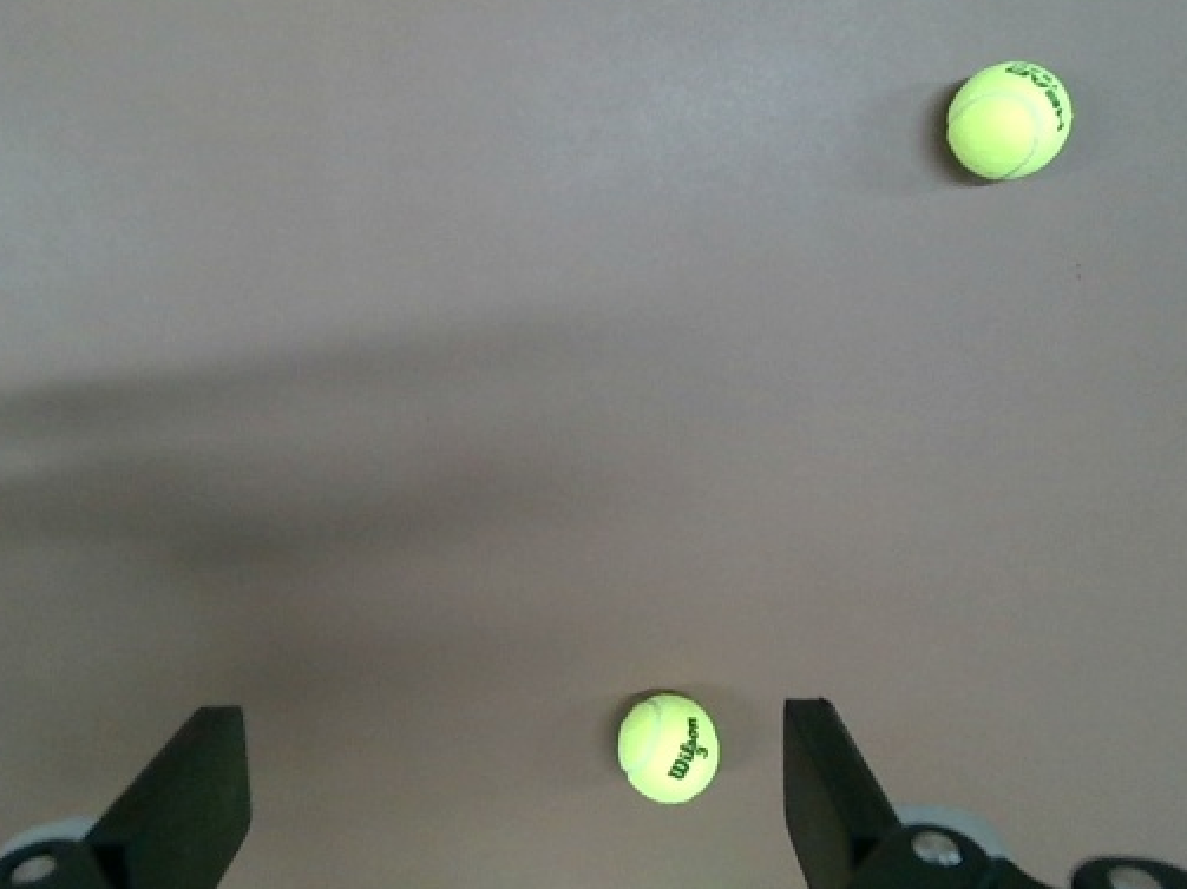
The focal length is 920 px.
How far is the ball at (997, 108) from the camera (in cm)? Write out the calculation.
Actual size: about 6.5 cm
Endpoints: (969, 80), (1049, 160)
Apparent size = sqrt((1049 - 969)^2 + (160 - 80)^2) = 113 px
Distance from the camera = focal length * actual size / apparent size = 920 * 6.5 / 113 = 52.9 cm
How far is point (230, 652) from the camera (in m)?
0.640
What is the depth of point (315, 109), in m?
0.570
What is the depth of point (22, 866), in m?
0.106
